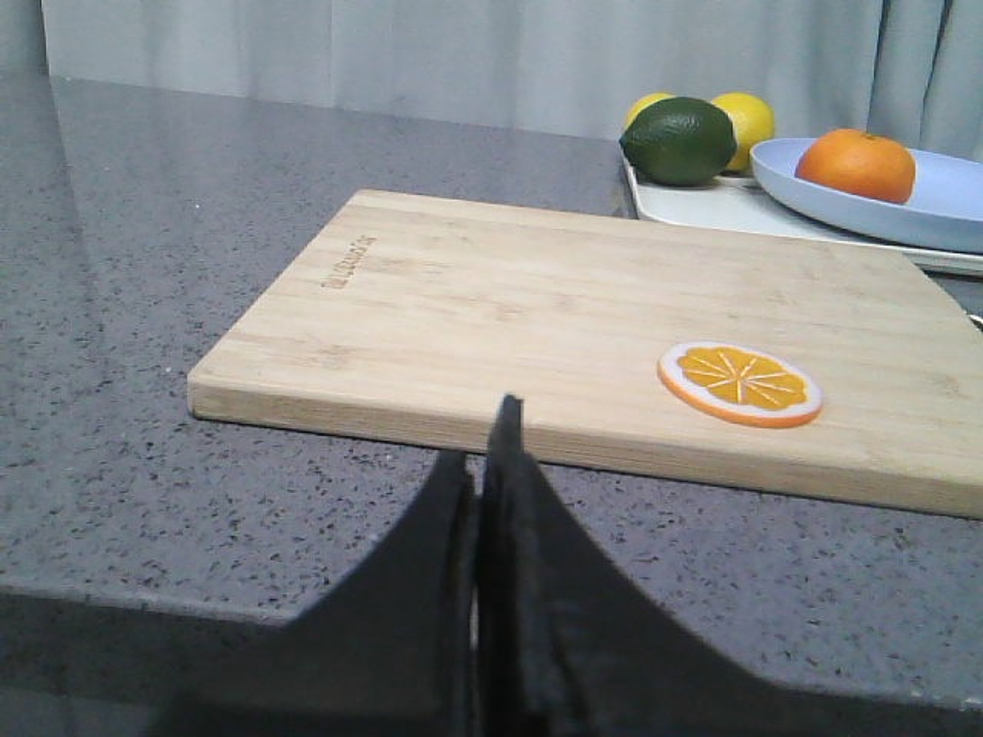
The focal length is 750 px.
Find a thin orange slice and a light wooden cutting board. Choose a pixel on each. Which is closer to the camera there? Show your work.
Thin orange slice: at (731, 383), depth ~ 27.8 cm
Light wooden cutting board: at (424, 307), depth ~ 32.2 cm
Compare the depths: 27.8 < 32.2
Closer: thin orange slice
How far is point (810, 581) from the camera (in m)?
0.217
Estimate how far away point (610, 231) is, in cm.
43.8
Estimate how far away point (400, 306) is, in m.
0.321
